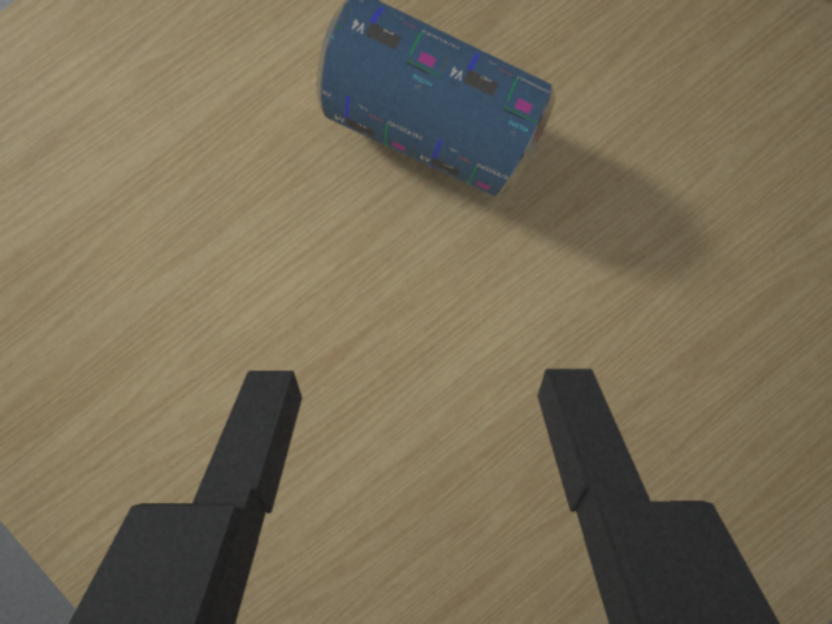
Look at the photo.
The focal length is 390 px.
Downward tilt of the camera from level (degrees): 87 degrees
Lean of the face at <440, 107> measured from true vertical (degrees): 61 degrees
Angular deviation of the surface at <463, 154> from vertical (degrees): 32 degrees
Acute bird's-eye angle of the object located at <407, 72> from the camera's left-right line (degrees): 24 degrees
